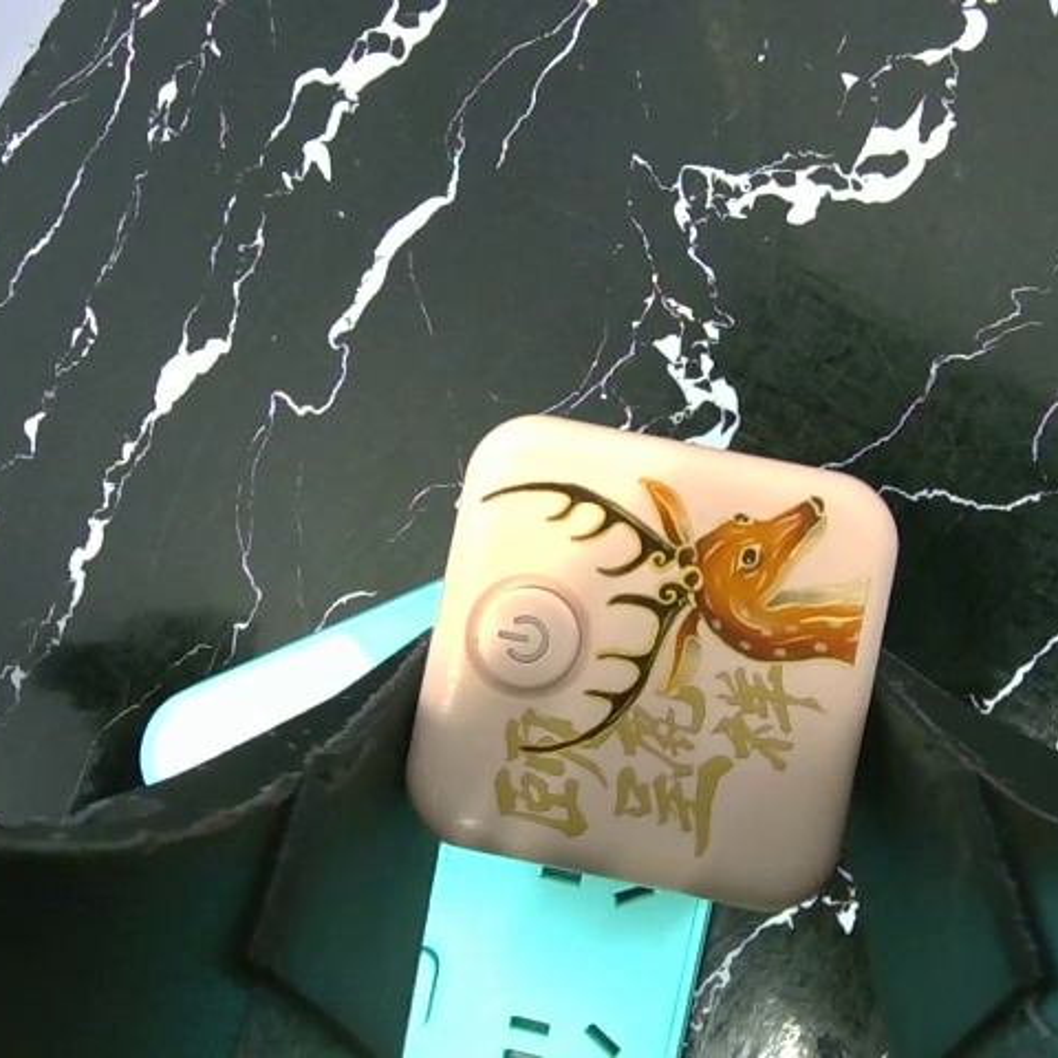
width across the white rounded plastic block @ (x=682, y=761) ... 5 cm
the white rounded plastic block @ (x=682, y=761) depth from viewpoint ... 11 cm
